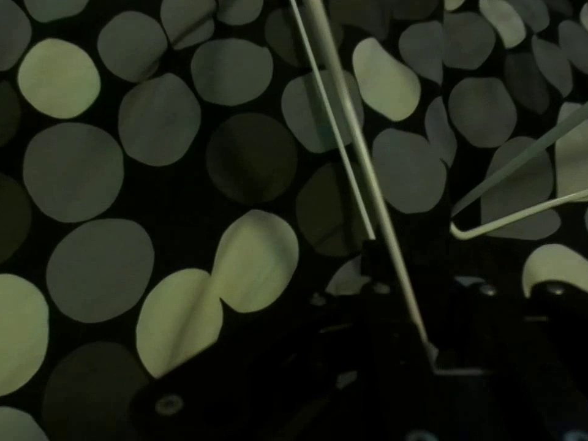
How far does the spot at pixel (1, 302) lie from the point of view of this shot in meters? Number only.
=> 0.225
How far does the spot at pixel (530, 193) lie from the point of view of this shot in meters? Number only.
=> 0.323
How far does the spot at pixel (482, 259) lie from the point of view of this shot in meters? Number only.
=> 0.286
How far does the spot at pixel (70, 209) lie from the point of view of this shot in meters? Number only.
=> 0.242
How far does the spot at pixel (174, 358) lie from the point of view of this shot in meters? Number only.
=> 0.228
